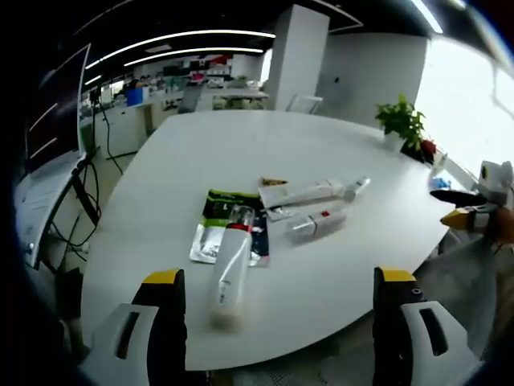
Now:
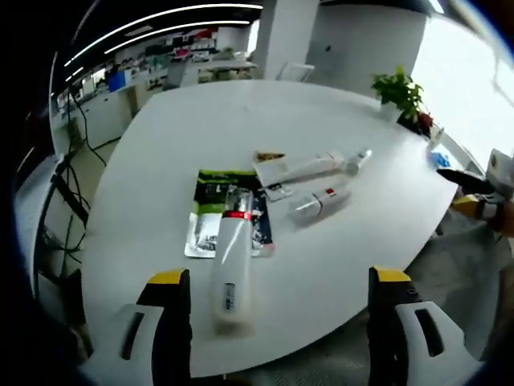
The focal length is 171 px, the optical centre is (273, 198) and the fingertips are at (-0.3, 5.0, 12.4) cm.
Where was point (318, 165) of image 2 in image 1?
[316, 191]
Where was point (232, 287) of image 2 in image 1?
[229, 287]
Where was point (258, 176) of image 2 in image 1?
[261, 199]
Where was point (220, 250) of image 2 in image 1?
[220, 257]
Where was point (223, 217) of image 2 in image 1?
[227, 228]
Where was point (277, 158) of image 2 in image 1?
[280, 184]
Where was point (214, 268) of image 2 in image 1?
[214, 273]
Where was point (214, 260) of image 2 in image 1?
[215, 266]
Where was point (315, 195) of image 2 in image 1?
[310, 217]
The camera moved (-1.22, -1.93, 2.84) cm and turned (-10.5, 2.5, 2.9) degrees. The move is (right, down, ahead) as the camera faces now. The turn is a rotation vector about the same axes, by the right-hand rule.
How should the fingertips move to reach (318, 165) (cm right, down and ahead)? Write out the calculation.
Same point in image 1: (316, 191)
Lens distortion: small
Without the rotation = (316, 191) rotated by (10.5, -2.5, -2.9) degrees = (308, 157)
Disparity in x = 308 - 318 = -10 px
Pixels from centre = 308 - 273 = 35 px
Depth = (focal length * move right - pixels from centre * move ahead) / disparity = (171 * (-1.22) - 35 * 2.84) / (-10) = (-208.62 - 99.4) / (-10) = -308.02 / (-10) = 30.8 cm
Right of the camera: about 8.4 cm
Down from the camera: about -6.1 cm
Offset = (right, down, depth) - fingertips = (8.4, -6.1, 30.8) - (-0.3, 5.0, 12.4) = (8.7, -11.1, 18.4) cm
Between the fingers? no
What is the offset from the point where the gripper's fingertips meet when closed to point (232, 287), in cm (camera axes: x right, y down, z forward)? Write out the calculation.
Same point in image 1: (229, 287)
Lens distortion: large, but it mostly cancels out here
Without the rotation = (229, 287) rotated by (10.5, -2.5, -2.9) degrees = (228, 253)
Disparity in y = 253 - 287 = -34 px
Pixels from centre = 253 - 198 = 55 px
Depth = (focal length * move down - pixels from centre * move ahead) / disparity = (171 * (-1.93) - 55 * 2.84) / (-34) = (-330.03 - 156.2) / (-34) = -486.23 / (-34) = 14.3 cm
Right of the camera: about -3.9 cm
Down from the camera: about 8.5 cm
Offset = (right, down, depth) - fingertips = (-3.9, 8.5, 14.3) - (-0.3, 5.0, 12.4) = (-3.6, 3.5, 1.9) cm
Between the fingers? no
